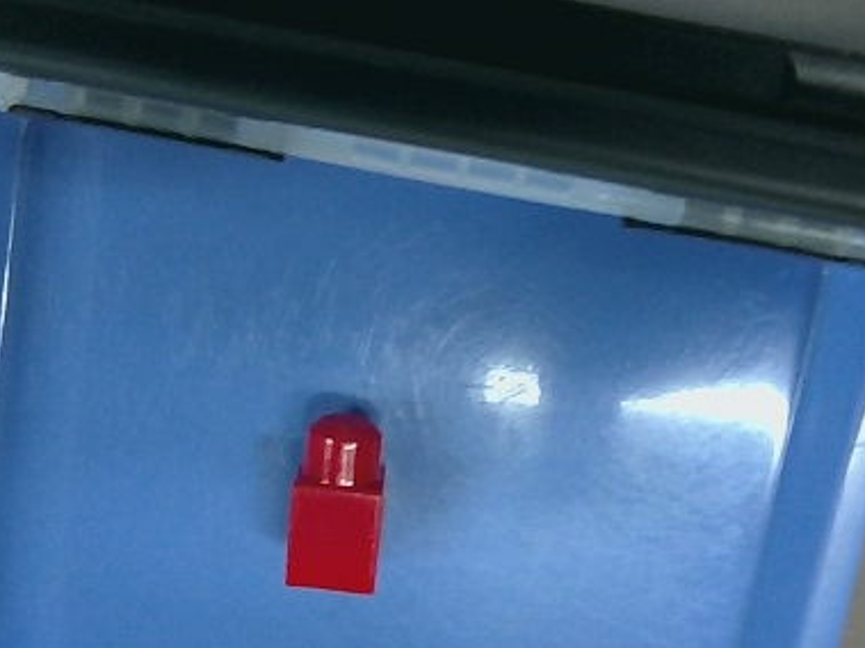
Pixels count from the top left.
- physical length of the red block seen at x=334, y=523: 2.4 inches
- the red block seen at x=334, y=523 depth estimate: 14.0 inches
- width of the red block seen at x=334, y=523 in scene: 1.2 inches
